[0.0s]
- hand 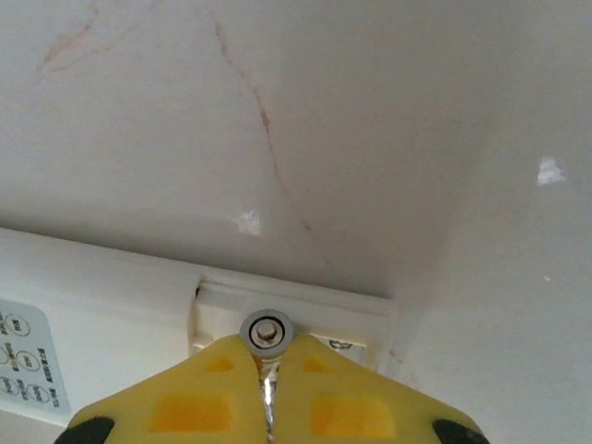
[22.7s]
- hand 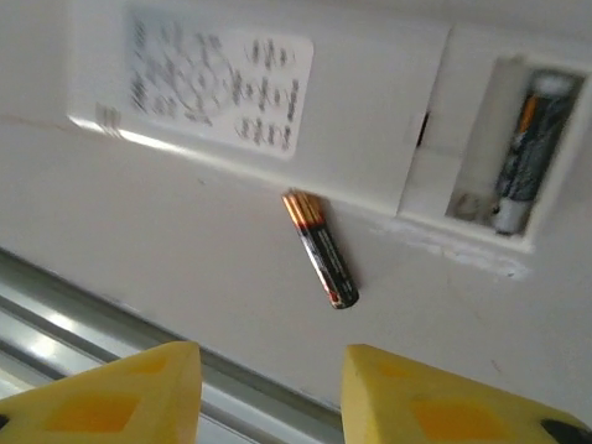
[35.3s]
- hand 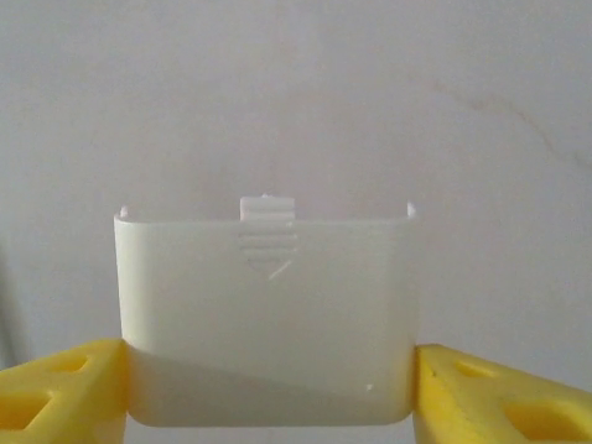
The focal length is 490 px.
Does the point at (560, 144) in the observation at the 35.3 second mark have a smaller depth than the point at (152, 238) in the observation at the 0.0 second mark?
Nope.
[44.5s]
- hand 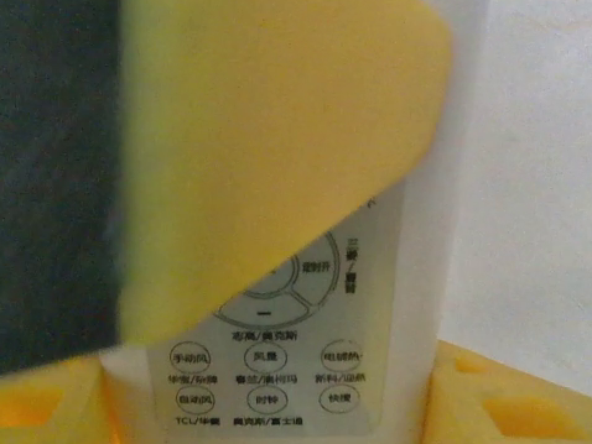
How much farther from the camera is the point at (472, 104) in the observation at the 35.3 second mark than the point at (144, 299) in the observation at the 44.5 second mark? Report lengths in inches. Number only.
6.8
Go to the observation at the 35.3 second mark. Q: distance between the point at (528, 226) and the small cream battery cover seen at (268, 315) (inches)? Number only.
6.7
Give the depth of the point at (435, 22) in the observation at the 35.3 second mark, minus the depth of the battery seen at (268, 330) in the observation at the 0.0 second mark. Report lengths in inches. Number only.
4.5
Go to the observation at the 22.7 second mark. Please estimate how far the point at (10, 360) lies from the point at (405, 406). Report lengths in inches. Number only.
9.9
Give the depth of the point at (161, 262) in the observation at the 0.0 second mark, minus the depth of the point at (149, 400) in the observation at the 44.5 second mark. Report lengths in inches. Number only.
1.1
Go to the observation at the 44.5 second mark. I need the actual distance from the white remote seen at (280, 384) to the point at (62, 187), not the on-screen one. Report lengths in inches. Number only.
2.0
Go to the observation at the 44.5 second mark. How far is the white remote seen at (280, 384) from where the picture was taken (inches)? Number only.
2.8
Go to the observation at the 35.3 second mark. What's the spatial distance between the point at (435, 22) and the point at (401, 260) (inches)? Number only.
6.0
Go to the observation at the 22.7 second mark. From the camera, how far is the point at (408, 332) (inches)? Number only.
6.7
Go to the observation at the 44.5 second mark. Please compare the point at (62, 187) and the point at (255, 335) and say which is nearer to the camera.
point at (62, 187)
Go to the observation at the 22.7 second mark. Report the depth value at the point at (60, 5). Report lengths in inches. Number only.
6.5
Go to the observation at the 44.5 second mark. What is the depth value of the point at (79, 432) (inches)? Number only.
2.4
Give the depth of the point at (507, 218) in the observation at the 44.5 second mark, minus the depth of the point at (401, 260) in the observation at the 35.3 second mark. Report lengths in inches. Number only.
3.0
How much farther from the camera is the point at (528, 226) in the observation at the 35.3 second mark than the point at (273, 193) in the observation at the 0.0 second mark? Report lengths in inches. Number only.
4.9
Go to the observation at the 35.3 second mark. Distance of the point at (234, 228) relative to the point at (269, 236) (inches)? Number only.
0.2
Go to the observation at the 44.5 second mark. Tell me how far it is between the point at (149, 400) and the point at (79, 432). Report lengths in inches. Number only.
0.5
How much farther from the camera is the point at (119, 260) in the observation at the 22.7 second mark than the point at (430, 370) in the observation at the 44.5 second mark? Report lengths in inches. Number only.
4.9
